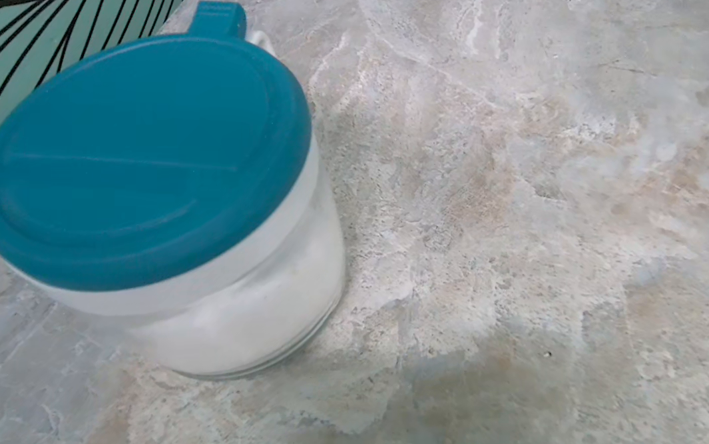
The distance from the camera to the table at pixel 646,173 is 19.3 centimeters.
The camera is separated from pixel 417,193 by 21.1 centimeters.
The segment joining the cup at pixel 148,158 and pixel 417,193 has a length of 11.5 centimeters.
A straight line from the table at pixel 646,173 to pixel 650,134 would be 2.6 centimeters long.
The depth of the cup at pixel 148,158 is 13.2 centimeters.
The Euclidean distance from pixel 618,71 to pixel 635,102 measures 2.5 centimeters.
